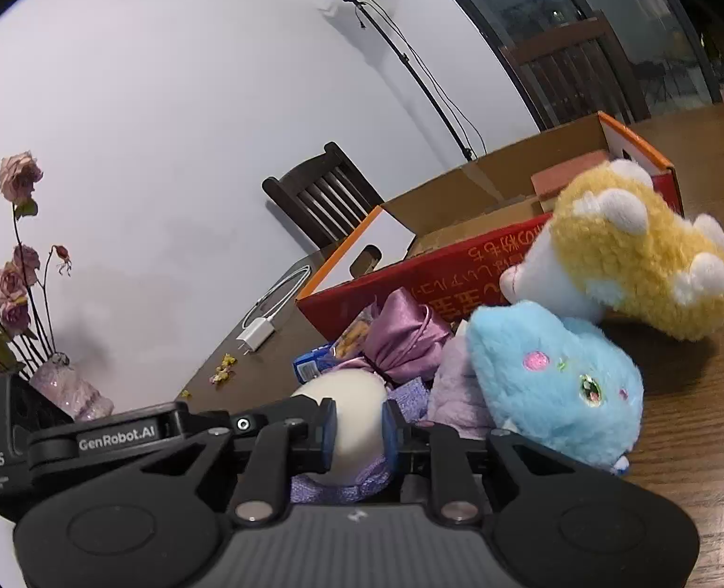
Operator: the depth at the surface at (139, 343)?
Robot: 61.6 centimetres
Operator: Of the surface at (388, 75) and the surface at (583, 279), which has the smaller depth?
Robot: The surface at (583, 279)
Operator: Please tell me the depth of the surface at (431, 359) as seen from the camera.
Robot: 21.7 centimetres
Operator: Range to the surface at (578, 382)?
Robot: 10.6 centimetres
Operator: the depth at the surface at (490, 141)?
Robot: 166.0 centimetres
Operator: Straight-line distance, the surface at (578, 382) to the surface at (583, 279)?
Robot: 5.2 centimetres
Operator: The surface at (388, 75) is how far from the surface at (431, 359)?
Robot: 190.9 centimetres
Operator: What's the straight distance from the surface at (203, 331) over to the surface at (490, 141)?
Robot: 166.2 centimetres
